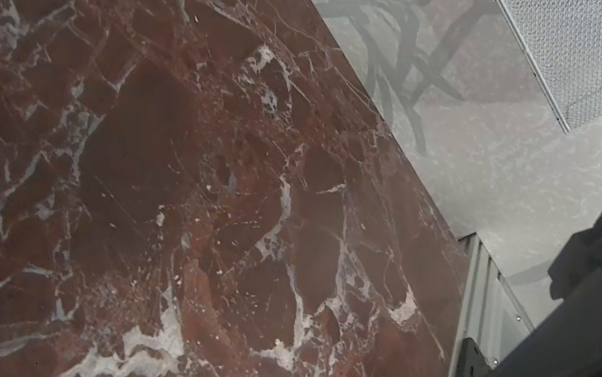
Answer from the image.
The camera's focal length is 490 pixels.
Query: Could you estimate how far point <360, 237> is from the camera?
(a) 50.9 cm
(b) 23.3 cm
Result: a
Query: Which object lies further away from the lens, point <110, 243> or point <265, 293>?
(a) point <265, 293>
(b) point <110, 243>
Result: a
Query: Which is at less depth: point <308, 142> or point <126, 49>?
(a) point <126, 49>
(b) point <308, 142>
Result: a
Query: How far apart, point to point, are point <360, 237> and point <126, 49>?
(a) 27.5 cm
(b) 254.4 cm
(c) 57.7 cm
(d) 121.1 cm
Result: a
